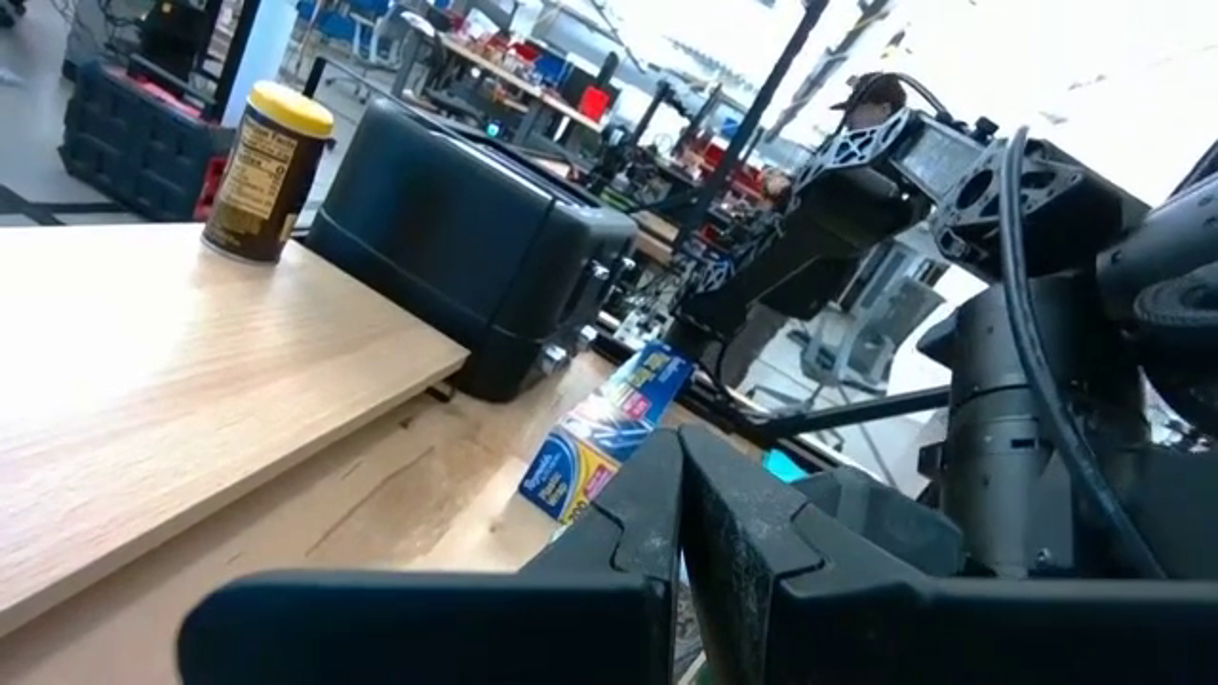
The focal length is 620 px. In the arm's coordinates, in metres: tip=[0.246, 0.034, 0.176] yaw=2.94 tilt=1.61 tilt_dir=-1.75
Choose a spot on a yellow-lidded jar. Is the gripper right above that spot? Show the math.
Yellow-lidded jar: at (286, 126)
Going straight down, the gripper lands: below the image
Error right in the image: about -0.224 m
Error up in the image: about 0.312 m
Image right, in the arm's axes = (cos(yaw), sin(yaw)) = (cos(2.94), sin(2.94)) = (-0.980, 0.200)
Image up, in the arm's axes = (-sin(yaw), cos(yaw)) = (-0.200, -0.980)
Move = error right * image right + error up * image up = -0.224 * (-0.980, 0.200) + 0.312 * (-0.200, -0.980) = (0.157, -0.351) m
Target = tip + move = (0.246, 0.034) + (0.157, -0.351) = (0.403, -0.317) m
Length of the move = sqrt(0.157^2 + (-0.351)^2) = 0.385 m
Lined up (within 0.02 m)? 0.385 >= 0.02, so no
